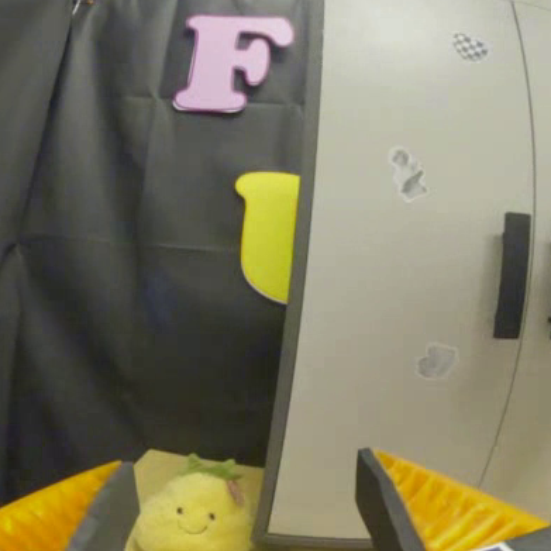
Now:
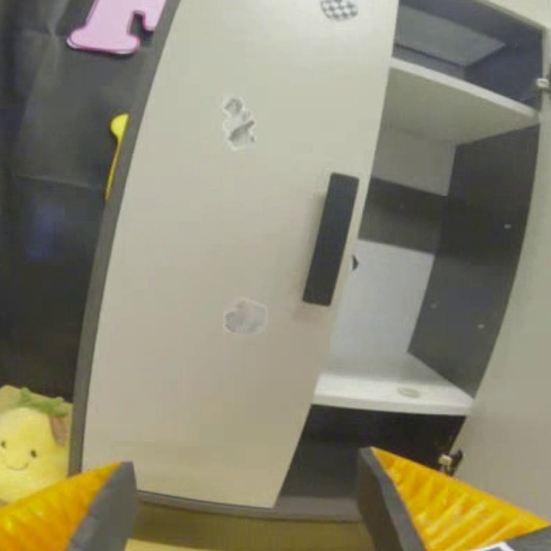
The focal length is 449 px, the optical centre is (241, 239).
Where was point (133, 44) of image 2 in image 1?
[240, 101]
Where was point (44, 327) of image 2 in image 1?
[191, 392]
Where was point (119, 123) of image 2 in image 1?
[245, 183]
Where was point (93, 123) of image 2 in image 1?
[214, 185]
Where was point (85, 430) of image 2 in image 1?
[276, 490]
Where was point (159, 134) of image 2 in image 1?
[334, 193]
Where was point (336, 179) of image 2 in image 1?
[510, 218]
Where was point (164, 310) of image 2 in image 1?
[360, 366]
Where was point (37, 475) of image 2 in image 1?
[215, 536]
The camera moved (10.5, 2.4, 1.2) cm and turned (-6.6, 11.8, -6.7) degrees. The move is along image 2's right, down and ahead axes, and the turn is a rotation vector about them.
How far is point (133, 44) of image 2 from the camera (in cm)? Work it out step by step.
Match in image 1: (240, 101)
Lens distortion: too large to triangulate
Depth ≈ 99.5 cm
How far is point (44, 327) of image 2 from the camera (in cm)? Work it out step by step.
Match in image 1: (191, 392)
Lens distortion: too large to triangulate
Depth ≈ 101.7 cm
